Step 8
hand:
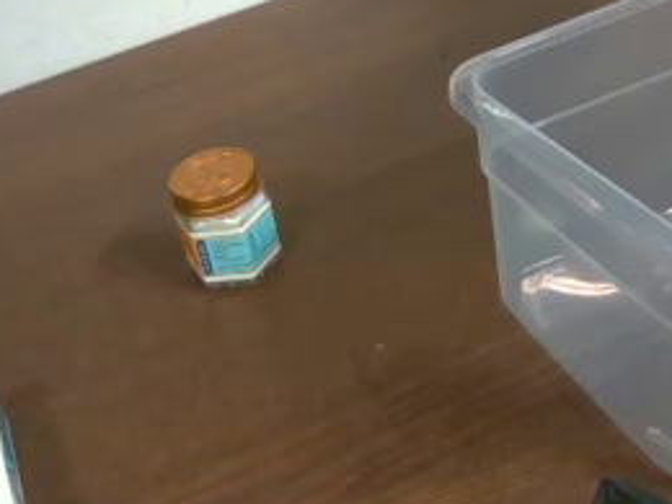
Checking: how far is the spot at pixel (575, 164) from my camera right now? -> 260mm
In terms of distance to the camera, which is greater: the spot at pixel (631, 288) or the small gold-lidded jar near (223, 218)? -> the small gold-lidded jar near (223, 218)
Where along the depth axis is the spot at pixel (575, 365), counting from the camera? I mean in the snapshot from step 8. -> 312mm
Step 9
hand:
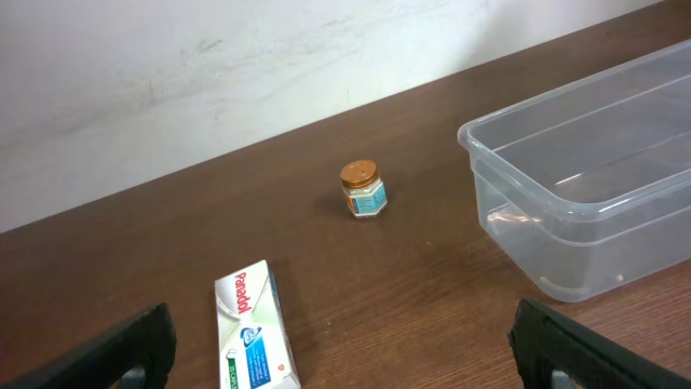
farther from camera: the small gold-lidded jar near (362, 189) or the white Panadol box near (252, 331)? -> the small gold-lidded jar
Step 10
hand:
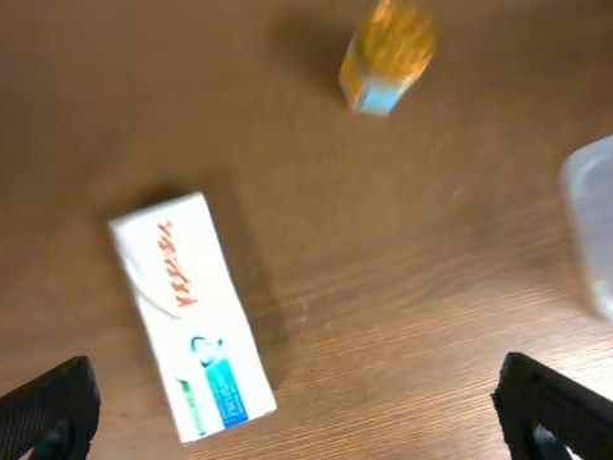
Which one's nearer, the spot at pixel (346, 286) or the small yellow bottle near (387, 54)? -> the small yellow bottle near (387, 54)
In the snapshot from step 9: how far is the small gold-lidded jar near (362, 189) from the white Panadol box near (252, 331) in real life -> 170mm
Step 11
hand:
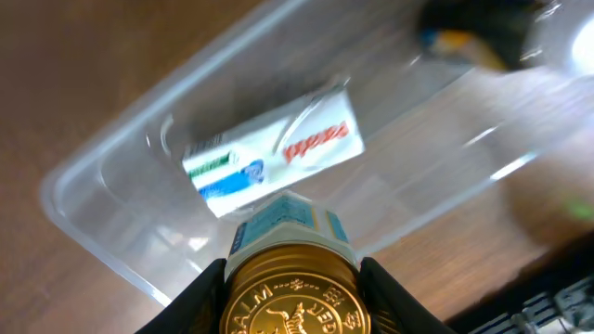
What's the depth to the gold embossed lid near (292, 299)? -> 75mm
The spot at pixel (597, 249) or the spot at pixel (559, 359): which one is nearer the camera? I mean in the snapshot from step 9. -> the spot at pixel (559, 359)
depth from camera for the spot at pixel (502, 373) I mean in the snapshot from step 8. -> 321mm
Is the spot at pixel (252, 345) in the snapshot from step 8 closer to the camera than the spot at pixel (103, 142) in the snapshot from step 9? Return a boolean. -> true
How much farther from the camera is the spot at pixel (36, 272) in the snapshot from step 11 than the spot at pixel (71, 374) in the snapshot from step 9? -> 209mm
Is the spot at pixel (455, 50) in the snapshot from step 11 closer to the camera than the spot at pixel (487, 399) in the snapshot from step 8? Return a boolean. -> true
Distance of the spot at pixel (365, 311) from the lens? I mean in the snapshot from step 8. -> 356mm
